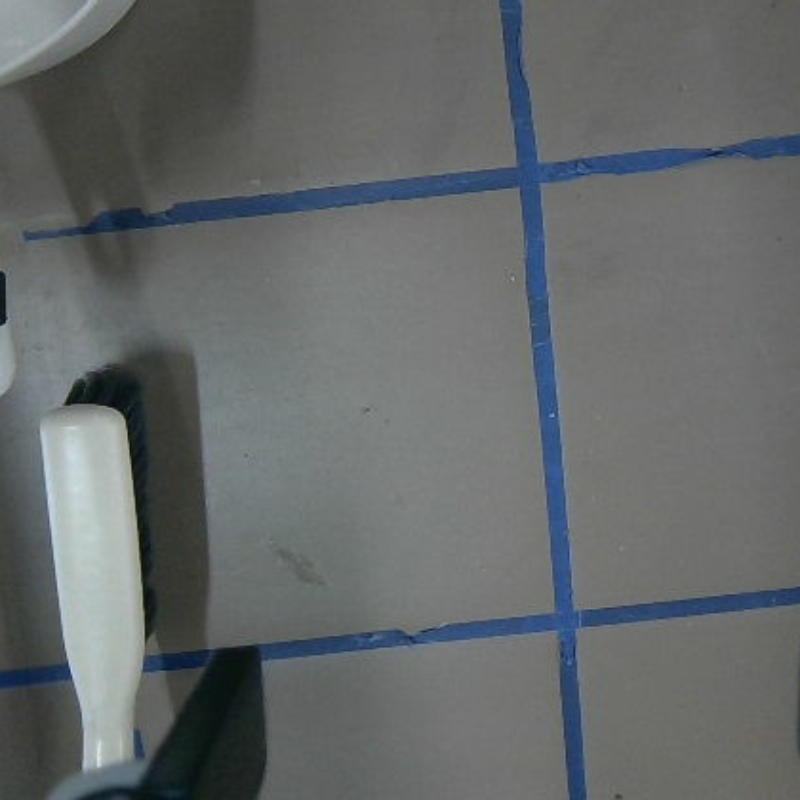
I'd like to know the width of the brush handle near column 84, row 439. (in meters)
around 0.038 metres
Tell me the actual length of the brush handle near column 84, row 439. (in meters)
around 0.173 metres
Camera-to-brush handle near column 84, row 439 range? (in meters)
around 0.398 metres
